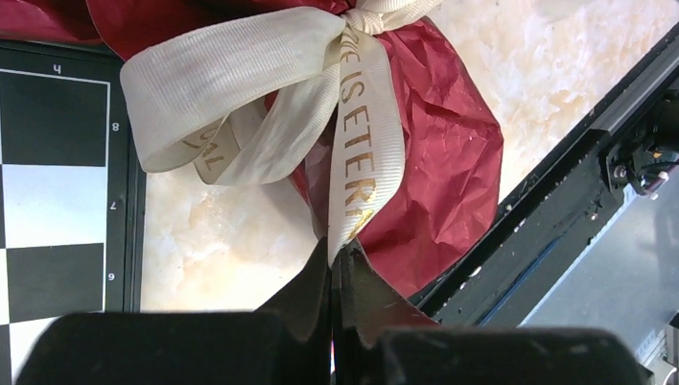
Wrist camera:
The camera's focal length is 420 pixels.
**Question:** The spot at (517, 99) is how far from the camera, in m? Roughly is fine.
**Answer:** Around 0.34 m.

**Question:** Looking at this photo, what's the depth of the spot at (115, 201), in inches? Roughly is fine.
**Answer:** Around 7 in.

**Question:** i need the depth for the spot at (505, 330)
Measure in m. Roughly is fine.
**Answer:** Around 0.03 m.

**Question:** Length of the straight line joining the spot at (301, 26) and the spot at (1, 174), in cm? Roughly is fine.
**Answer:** Around 13 cm.

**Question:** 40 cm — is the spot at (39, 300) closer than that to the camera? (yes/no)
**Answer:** Yes.

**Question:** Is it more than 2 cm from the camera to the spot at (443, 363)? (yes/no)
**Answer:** Yes.

